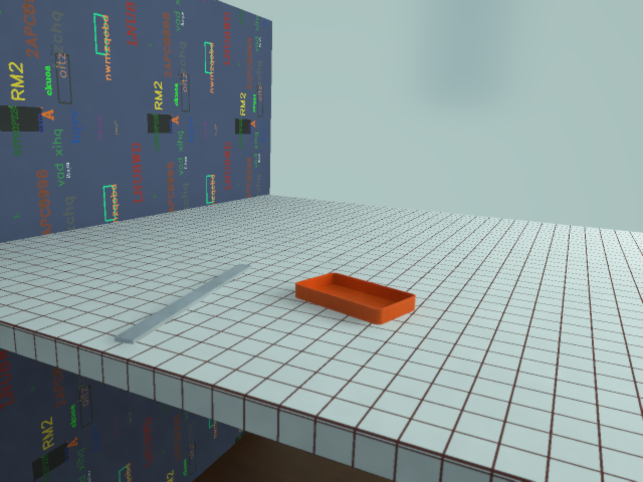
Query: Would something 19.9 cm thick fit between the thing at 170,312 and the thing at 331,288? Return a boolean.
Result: false
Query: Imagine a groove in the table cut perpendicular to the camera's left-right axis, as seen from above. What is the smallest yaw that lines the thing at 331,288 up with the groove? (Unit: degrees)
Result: 48
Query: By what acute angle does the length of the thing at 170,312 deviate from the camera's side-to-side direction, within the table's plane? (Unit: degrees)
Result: 75
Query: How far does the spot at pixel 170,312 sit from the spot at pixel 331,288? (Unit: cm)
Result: 19.6
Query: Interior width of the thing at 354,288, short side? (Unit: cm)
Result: 6.8
